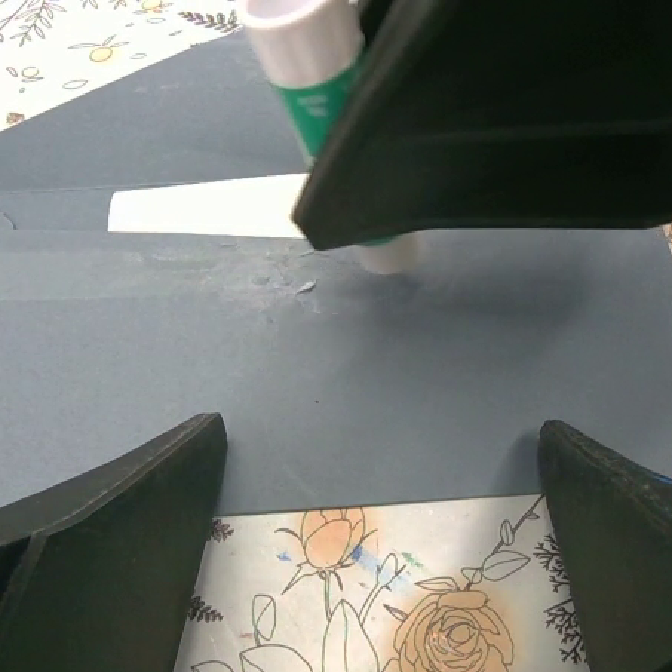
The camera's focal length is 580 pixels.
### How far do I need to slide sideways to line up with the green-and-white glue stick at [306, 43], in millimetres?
left: 12

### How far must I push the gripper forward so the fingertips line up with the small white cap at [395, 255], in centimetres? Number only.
3.8

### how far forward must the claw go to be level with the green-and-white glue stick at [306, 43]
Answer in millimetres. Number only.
24

